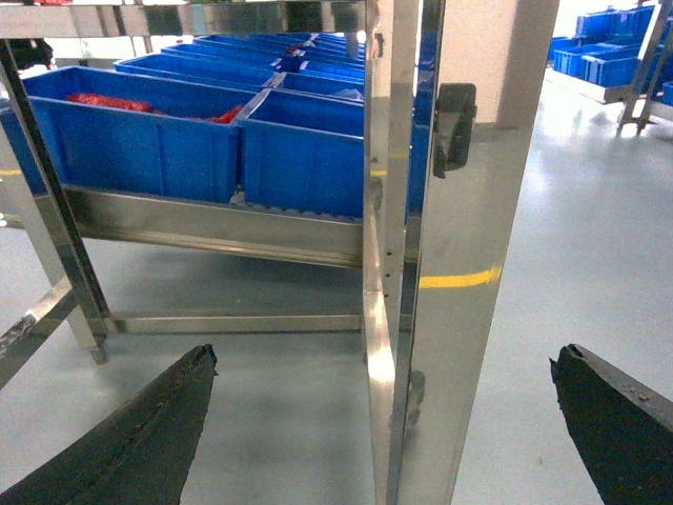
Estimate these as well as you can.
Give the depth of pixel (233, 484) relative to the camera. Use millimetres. About 678 mm.
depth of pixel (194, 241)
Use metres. It's roughly 0.872 m from the lens.
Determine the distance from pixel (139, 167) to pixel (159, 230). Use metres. About 0.131 m, straight-line.
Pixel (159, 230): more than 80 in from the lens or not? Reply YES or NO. NO
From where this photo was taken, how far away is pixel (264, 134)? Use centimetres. Its depth is about 80.9 cm.
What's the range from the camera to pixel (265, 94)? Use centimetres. Maybe 102.3 cm.
